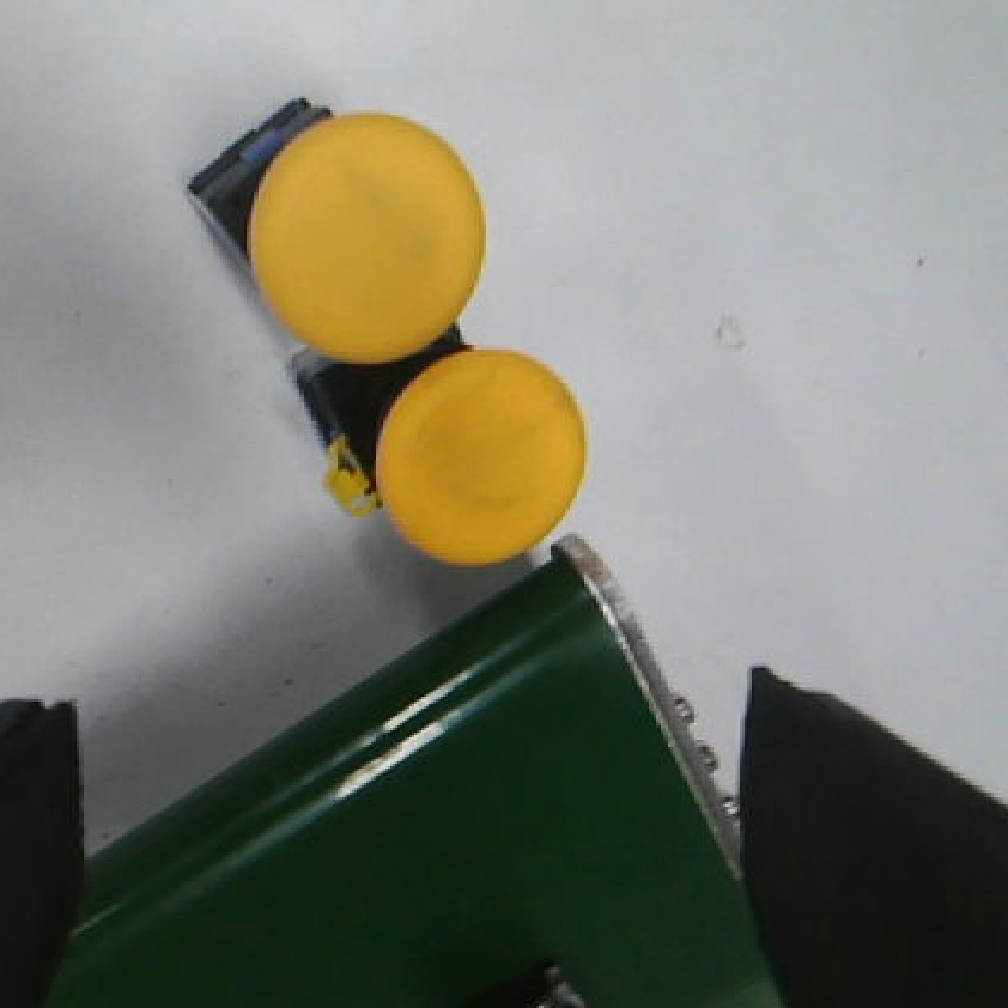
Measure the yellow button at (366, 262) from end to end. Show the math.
Physical size: about 3.8 cm
Endpoints: (366, 113), (366, 362)
Apparent size = 362 - 113 = 249 px
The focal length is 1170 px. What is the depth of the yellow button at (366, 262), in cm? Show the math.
Distance from the camera = focal length * physical size / apparent size = 1170 * 3.8 / 249 = 17.9 cm
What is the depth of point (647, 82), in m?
0.269
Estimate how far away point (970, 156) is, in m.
0.298
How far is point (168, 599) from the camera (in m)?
0.269
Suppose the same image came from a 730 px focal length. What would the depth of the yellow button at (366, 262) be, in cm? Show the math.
Distance from the camera = focal length * physical size / apparent size = 730 * 3.8 / 249 = 11.1 cm
